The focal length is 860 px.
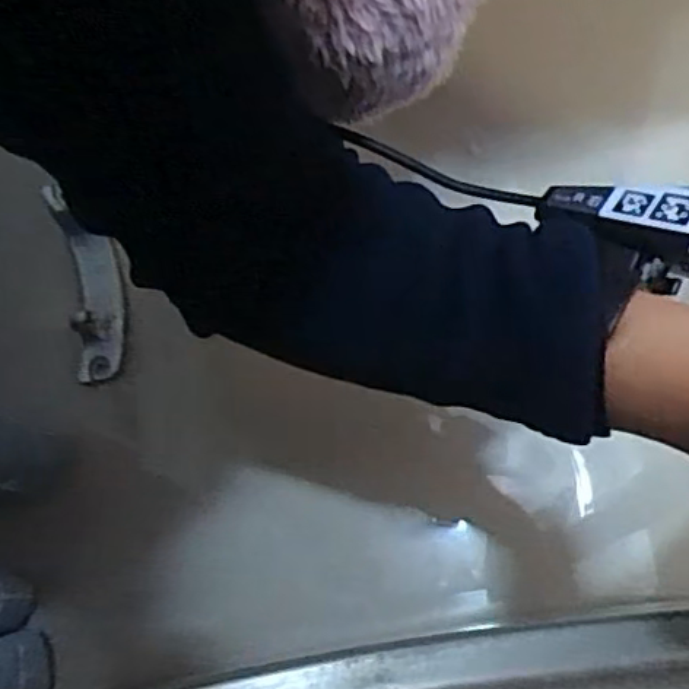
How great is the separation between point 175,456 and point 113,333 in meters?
0.152

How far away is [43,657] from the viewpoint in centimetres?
52.2

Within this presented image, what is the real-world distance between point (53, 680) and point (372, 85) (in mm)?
411

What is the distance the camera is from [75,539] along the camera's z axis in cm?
66.6

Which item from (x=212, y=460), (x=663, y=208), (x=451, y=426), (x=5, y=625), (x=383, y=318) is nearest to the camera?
(x=663, y=208)

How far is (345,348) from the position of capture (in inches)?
14.53

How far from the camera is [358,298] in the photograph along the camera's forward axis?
367 millimetres

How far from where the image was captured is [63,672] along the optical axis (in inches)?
21.59

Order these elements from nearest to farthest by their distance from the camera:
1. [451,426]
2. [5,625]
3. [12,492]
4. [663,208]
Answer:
[663,208] → [5,625] → [12,492] → [451,426]

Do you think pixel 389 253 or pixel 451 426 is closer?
pixel 389 253

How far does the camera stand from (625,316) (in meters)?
0.287

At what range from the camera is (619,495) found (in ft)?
2.213

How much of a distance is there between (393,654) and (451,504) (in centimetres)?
43.0

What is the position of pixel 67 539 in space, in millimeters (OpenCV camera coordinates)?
(-208, 147, 653)

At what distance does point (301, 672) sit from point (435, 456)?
452 mm

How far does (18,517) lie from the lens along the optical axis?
0.578 metres

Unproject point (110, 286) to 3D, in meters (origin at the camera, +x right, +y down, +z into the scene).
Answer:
(-0.161, -0.040, 0.597)

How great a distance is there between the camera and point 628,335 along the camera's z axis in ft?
0.938

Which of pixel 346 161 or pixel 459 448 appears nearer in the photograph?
pixel 346 161

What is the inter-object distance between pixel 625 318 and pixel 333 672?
184 millimetres

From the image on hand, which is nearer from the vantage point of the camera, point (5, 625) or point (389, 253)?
point (389, 253)

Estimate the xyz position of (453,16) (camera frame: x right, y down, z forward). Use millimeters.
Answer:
(40, -121, 316)

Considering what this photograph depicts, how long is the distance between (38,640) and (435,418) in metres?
0.403
